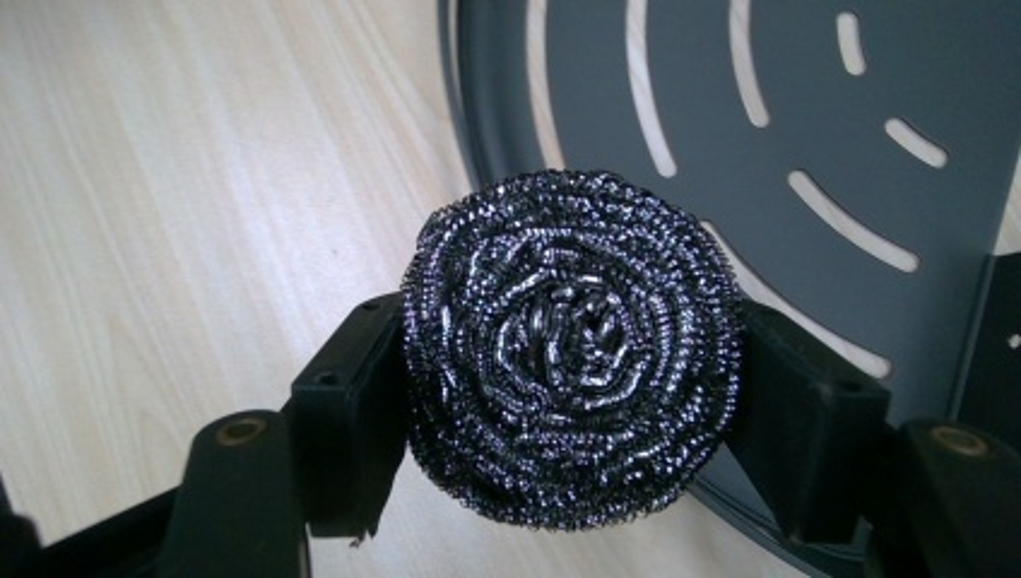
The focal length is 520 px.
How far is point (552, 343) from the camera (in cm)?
7.4
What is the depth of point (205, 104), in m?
0.23
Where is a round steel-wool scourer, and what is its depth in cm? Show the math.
Pixel: (571, 297)
Edges: (405, 350), (740, 350)
Size in pixels = 740 - 405 = 335 px
Real size ≈ 5.0 cm
Depth = focal length · real size / size in pixels = 520 · 5.0 / 335 = 7.8 cm
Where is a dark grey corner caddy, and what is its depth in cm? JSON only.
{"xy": [812, 131], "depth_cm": 19.6}
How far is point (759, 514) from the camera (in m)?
0.19
